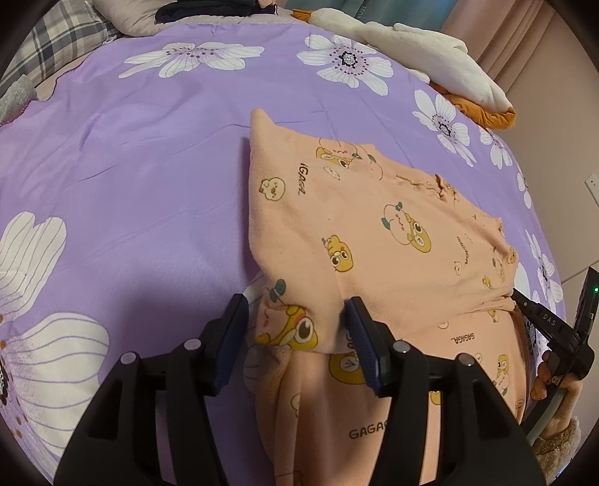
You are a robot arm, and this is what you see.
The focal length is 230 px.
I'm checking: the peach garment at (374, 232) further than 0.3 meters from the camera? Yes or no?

No

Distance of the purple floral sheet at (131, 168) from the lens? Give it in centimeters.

12.0 centimeters

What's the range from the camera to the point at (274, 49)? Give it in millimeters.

333 millimeters

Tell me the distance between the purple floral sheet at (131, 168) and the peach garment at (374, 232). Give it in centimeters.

17.2 centimeters

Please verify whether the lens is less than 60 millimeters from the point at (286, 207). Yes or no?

No

